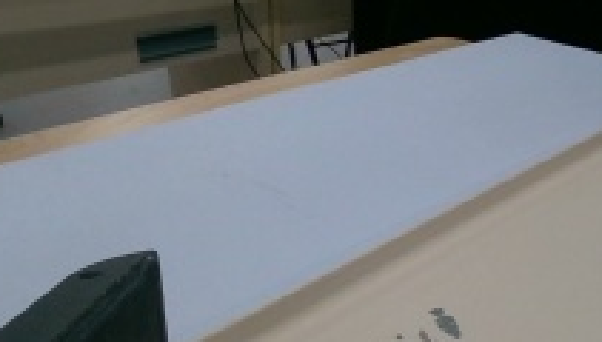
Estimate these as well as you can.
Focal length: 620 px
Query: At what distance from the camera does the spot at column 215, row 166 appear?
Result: The camera is separated from the spot at column 215, row 166 by 387 millimeters.
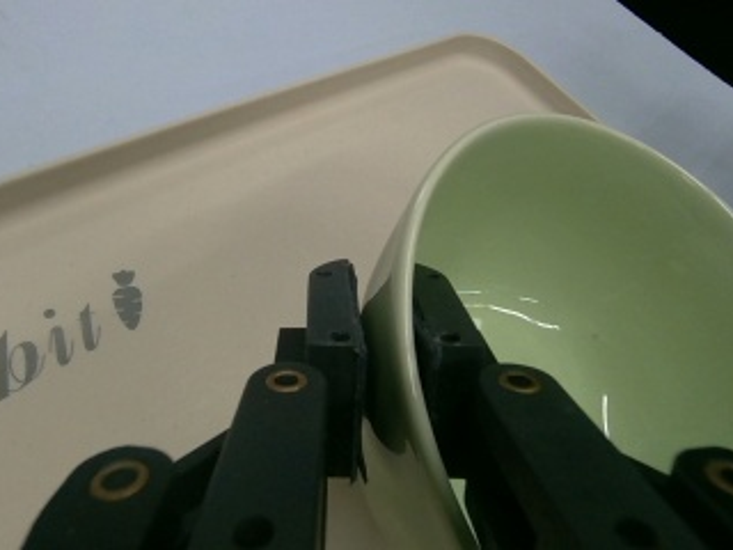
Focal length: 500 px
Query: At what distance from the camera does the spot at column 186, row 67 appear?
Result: The camera is separated from the spot at column 186, row 67 by 209 millimeters.
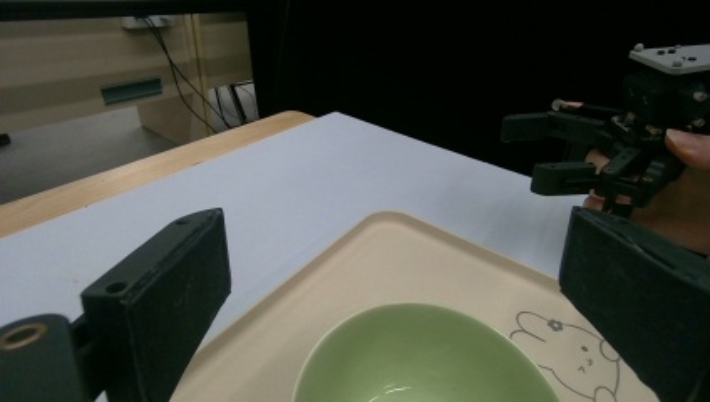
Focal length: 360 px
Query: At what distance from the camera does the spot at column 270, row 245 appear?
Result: The camera is separated from the spot at column 270, row 245 by 333 millimeters.
